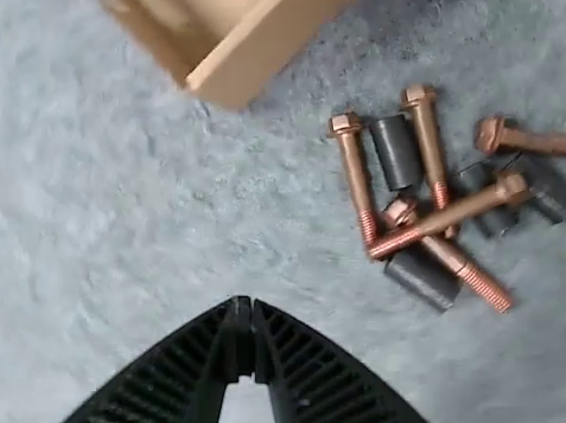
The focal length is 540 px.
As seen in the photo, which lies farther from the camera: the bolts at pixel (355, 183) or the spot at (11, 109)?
The spot at (11, 109)
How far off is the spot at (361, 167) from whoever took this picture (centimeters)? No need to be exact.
~27 centimeters
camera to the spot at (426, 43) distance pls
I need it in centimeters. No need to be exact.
~26 centimeters
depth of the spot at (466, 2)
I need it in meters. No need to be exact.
~0.26 meters
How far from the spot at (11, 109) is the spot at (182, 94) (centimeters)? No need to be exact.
~11 centimeters
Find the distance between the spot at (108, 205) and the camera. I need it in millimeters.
~301 millimeters
